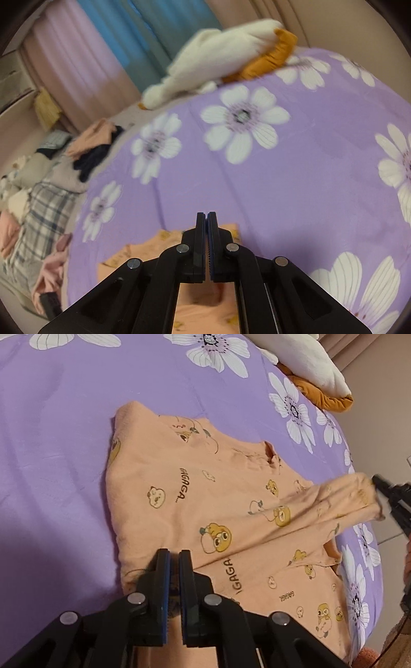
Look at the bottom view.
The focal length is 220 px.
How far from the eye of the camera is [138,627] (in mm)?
64

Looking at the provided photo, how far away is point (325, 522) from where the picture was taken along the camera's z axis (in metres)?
0.223

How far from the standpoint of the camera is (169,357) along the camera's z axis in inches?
11.61

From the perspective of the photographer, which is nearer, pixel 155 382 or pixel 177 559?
pixel 177 559

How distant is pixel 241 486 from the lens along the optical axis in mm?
208

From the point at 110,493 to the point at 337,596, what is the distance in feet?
1.060

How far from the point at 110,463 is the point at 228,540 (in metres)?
0.098

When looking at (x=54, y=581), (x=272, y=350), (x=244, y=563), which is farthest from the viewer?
(x=272, y=350)

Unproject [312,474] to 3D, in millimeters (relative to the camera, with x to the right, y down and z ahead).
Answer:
(233, -56, 431)

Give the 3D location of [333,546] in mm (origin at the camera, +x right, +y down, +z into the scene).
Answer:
(184, 63, 269)

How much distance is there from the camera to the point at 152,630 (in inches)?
2.50

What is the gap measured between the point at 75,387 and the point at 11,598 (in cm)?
17.3

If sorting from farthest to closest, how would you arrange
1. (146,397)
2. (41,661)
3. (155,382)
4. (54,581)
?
(155,382), (146,397), (54,581), (41,661)

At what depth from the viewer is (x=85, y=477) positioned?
0.398 ft

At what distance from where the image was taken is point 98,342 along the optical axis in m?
0.204

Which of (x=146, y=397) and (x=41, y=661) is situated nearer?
(x=41, y=661)

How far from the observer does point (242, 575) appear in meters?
0.148

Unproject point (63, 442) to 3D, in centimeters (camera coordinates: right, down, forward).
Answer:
(-9.4, -4.0, 12.0)

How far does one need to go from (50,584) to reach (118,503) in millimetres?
59

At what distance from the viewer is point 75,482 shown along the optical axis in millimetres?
115

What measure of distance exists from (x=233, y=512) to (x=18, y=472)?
15.9cm

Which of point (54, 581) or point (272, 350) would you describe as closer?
point (54, 581)

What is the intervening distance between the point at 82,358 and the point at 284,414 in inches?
17.84
